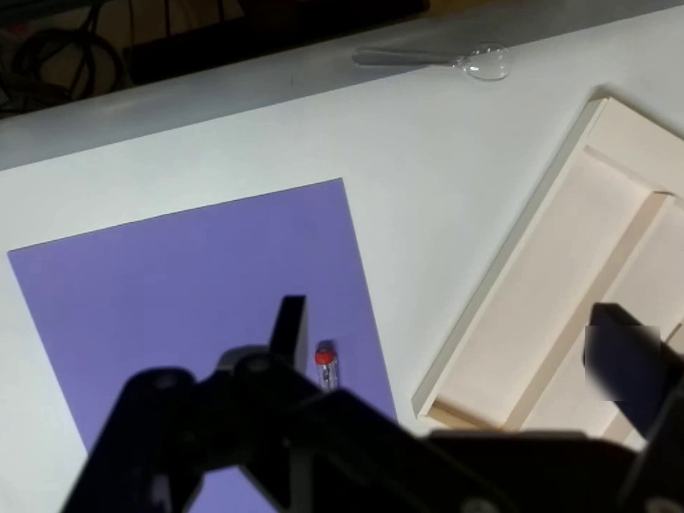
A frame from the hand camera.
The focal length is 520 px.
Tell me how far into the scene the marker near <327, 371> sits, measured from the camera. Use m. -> About 0.428 meters.
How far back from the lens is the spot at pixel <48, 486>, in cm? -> About 44.7 centimeters.
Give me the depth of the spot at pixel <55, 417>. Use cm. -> About 43.3 centimeters.
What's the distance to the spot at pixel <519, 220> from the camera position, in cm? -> About 42.1 centimeters.
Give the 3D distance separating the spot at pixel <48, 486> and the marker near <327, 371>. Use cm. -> About 25.8 centimeters.
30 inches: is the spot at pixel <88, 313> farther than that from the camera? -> No.
